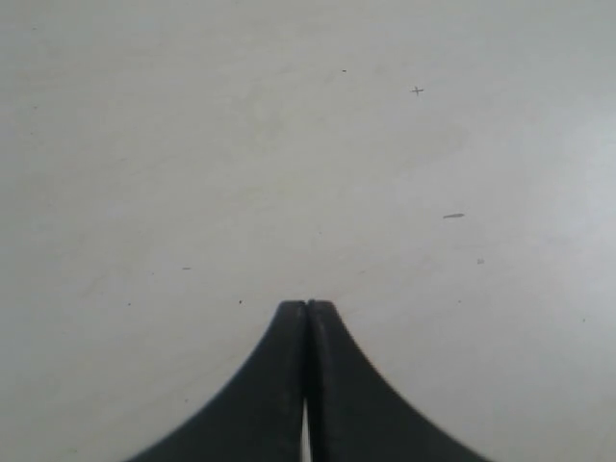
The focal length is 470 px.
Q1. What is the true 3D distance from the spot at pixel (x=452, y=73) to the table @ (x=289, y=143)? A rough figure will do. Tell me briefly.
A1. Just about 146 millimeters.

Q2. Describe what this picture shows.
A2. A dark gripper points at a plain, pale surface that has a few small dark marks and specks on it.

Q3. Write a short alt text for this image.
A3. Dark gripper over an empty, pale surface with small marks.

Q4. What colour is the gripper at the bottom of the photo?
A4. Dark grey or black

